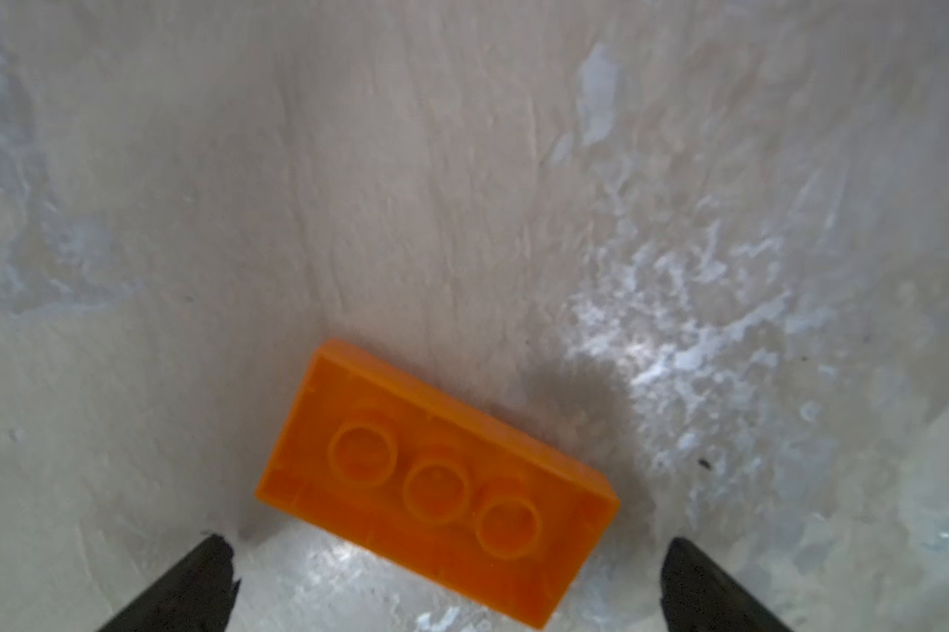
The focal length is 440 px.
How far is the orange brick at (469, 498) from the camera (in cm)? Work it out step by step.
Physical span ≈ 6.3 cm
Edge pixels: (289, 414), (587, 554)
Span in the image = √((587 − 289)² + (554 − 414)²) = 329 px
Distance = focal length × physical span ÷ span in the image = 440 × 6.3 ÷ 329 = 8.4 cm
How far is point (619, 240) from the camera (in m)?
0.088
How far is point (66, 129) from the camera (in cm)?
8.5
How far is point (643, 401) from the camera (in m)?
0.094
